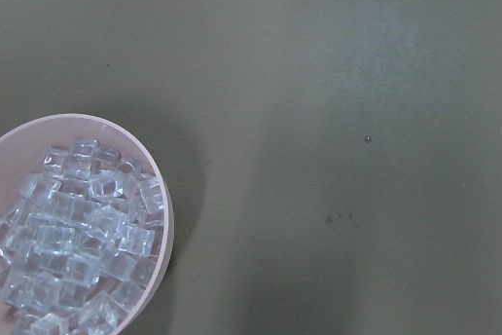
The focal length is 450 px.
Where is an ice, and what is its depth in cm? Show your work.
Position in the image: (50, 330)
Edge pixels: (31, 334), (67, 330)
Size in the image = sqrt((67 - 31)^2 + (334 - 330)^2) = 36 px
Actual size ≈ 2.8 cm
Depth = focal length * actual size / size in the image = 450 * 2.8 / 36 = 35.0 cm
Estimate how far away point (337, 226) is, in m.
0.42
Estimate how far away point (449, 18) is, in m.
0.48
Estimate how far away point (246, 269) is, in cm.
42.3
